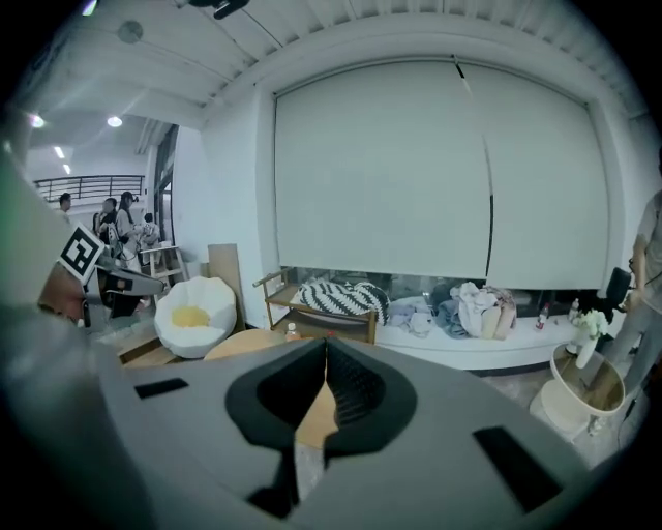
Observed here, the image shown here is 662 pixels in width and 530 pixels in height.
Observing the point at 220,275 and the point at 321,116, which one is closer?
the point at 321,116

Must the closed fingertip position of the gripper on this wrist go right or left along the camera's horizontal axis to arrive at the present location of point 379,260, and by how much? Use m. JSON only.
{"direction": "right", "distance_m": 0.366}

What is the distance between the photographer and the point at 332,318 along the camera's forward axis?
43.53 inches

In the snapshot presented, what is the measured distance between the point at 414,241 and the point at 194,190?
2.606 meters

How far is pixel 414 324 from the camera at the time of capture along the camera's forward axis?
931 mm

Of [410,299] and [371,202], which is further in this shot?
[410,299]

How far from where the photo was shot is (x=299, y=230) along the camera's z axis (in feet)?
4.334

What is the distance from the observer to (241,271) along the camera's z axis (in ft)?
4.760

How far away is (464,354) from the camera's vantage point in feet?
2.587

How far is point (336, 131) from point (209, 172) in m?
1.524

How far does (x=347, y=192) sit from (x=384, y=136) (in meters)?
0.492

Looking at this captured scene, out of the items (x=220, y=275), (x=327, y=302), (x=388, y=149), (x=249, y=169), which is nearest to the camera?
(x=327, y=302)

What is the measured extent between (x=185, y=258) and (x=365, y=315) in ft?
9.519

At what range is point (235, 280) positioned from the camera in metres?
1.499

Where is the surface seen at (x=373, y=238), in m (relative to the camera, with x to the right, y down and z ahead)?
(0.317, -0.168, 1.089)

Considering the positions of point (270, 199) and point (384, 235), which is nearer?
point (384, 235)

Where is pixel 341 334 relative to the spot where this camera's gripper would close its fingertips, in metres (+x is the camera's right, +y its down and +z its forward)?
(0.084, 0.404, 0.823)

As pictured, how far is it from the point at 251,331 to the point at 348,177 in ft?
4.191

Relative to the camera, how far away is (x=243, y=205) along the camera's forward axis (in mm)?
1274

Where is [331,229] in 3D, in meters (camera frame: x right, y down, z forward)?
(0.016, -0.255, 1.203)

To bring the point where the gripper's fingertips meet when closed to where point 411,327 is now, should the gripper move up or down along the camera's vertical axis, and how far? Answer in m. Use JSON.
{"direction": "down", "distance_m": 0.382}

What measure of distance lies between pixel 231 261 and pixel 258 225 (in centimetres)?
57.0

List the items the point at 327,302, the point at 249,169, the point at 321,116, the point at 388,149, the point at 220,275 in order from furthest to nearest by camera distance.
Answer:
the point at 220,275 > the point at 249,169 > the point at 321,116 > the point at 388,149 > the point at 327,302

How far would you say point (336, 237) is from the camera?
120.1 cm

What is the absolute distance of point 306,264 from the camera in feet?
4.471

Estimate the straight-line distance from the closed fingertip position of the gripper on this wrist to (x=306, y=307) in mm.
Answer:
753

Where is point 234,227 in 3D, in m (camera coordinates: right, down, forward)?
(-0.928, -0.340, 1.377)
